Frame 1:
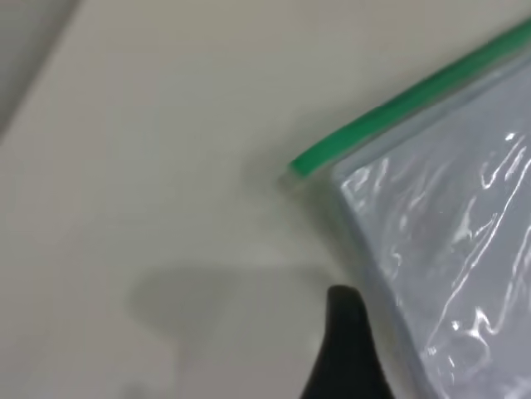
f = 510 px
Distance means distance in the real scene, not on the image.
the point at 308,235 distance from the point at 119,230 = 9.8cm
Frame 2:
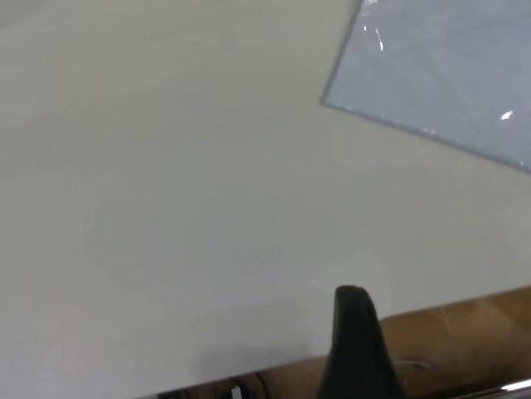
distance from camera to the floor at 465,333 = 134.4cm
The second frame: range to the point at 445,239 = 56.5cm
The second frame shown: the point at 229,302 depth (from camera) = 55.3cm
